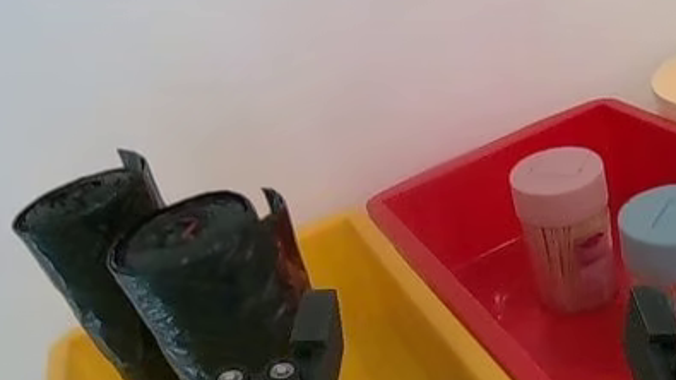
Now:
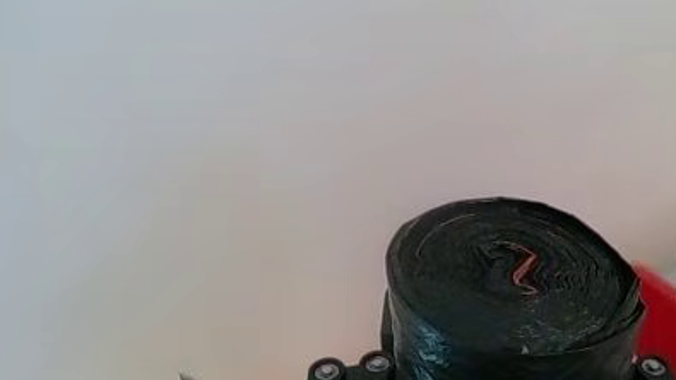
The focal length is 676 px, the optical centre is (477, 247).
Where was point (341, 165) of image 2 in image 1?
[310, 60]
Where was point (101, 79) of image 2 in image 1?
out of view
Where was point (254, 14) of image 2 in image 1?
out of view
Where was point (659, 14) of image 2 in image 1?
out of view
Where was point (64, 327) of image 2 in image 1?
hidden
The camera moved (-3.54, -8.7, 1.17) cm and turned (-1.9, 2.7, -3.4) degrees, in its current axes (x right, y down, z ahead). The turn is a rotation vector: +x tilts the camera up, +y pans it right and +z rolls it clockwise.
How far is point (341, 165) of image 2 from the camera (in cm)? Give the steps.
Same point in image 1: (310, 60)
Lens distortion: small
With the camera's turn undone = (310, 60) rotated by (1.9, -2.7, 3.4) degrees = (286, 22)
Disparity in y = 22 - 165 = -143 px
Pixels from centre = 22 - 247 = -225 px
Depth = (focal length × move down - pixels from centre × move ahead) / disparity = (676 × (-8.7) - (-225) × 1.17) / (-143) = (-5881.2 - (-263.25)) / (-143) = -5617.95 / (-143) = 39.3 cm
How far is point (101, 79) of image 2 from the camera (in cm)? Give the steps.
Same point in image 1: out of view, so can't triangulate
Depth by eye ≈ 30.9 cm
